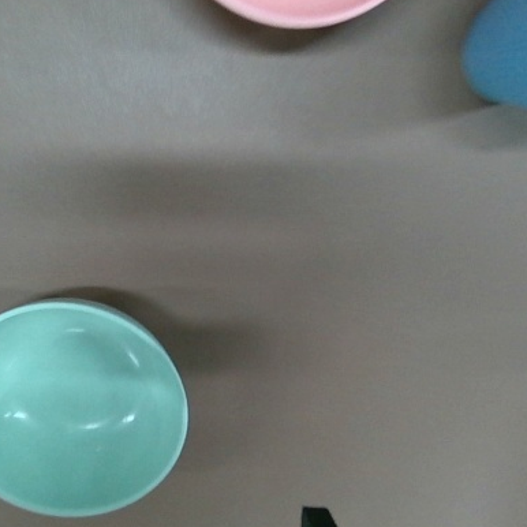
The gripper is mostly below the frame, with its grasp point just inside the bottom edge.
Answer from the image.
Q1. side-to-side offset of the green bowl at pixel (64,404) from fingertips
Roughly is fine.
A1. 6 centimeters to the left.

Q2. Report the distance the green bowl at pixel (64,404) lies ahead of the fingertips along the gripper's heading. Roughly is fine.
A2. 17 centimeters.

